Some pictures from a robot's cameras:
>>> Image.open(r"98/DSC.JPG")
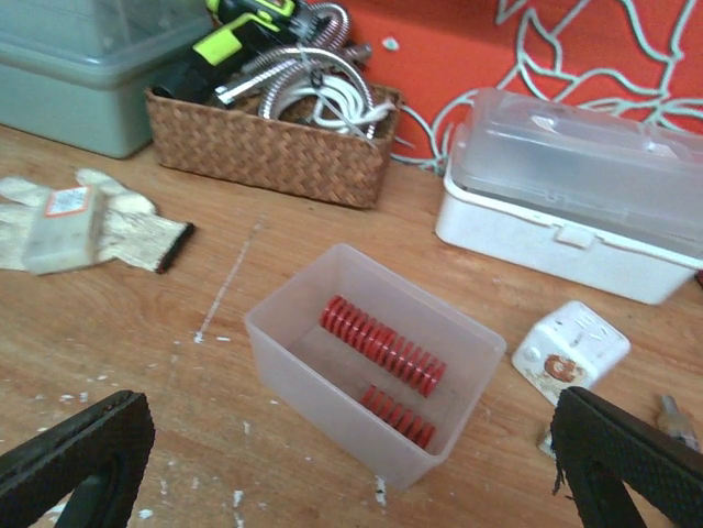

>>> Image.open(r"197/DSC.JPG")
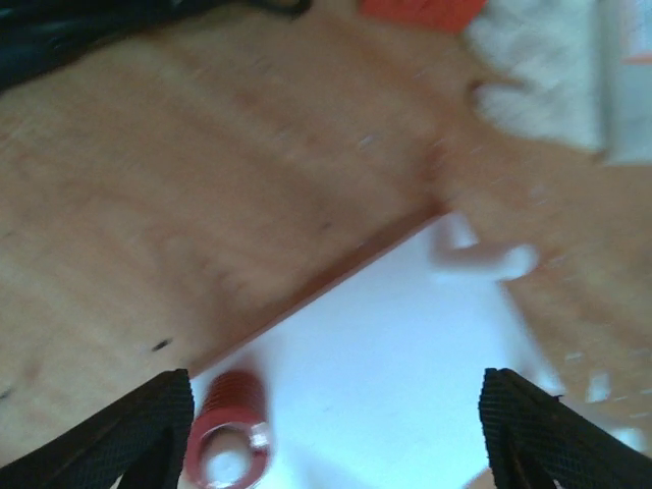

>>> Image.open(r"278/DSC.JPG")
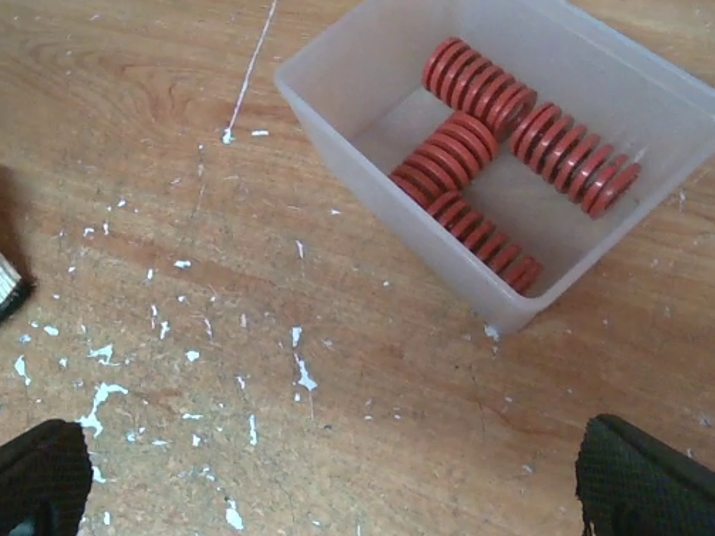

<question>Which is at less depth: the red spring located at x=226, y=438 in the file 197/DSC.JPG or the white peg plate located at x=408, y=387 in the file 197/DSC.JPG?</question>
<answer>The red spring is closest.</answer>
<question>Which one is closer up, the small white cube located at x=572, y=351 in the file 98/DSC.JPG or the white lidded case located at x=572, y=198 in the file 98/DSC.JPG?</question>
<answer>Pretty sure it's the small white cube.</answer>
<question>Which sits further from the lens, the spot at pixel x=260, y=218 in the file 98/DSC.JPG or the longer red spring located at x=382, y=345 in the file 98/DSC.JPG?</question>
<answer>My answer is the spot at pixel x=260, y=218 in the file 98/DSC.JPG.</answer>
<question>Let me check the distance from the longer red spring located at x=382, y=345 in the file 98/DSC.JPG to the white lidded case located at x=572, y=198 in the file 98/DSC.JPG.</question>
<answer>Just about 23.5 centimetres.</answer>
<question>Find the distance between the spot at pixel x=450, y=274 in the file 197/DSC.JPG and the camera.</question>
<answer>Around 19.3 centimetres.</answer>
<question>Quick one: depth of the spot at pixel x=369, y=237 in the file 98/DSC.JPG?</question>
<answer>It's about 46.1 centimetres away.</answer>
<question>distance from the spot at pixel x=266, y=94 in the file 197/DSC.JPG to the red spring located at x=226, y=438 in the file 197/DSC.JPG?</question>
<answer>Roughly 16.0 centimetres.</answer>
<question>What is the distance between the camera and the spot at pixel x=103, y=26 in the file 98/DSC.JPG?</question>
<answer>Around 39.5 centimetres.</answer>
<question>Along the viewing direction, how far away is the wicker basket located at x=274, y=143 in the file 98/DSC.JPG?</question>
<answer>I'd say 44.0 centimetres.</answer>
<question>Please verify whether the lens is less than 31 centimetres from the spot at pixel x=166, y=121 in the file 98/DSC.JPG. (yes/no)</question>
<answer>No.</answer>
